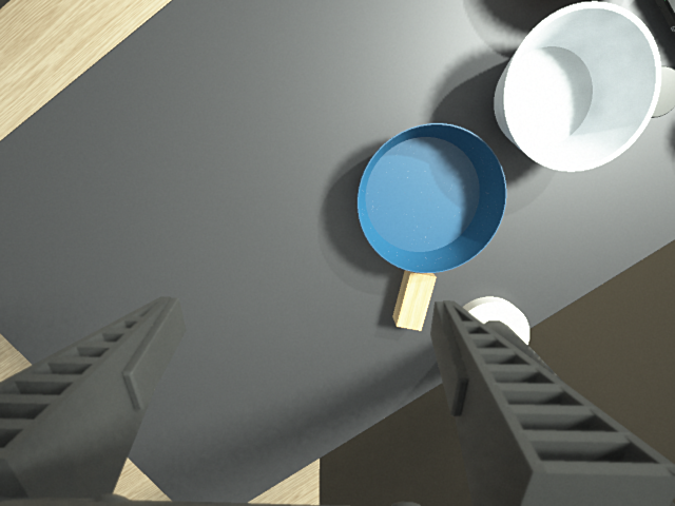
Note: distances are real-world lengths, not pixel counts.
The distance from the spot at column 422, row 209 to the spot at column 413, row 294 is 94 millimeters.
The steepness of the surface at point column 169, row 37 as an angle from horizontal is 0°.
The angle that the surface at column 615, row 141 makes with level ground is 76°.
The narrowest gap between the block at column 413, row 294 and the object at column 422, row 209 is 9 millimeters.
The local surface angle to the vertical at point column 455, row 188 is 90°.
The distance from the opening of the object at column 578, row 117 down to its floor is 62 millimeters.
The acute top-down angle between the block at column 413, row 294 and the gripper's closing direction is 78°.
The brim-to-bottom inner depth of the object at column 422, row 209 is 41 millimeters.
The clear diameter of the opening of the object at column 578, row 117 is 130 millimeters.
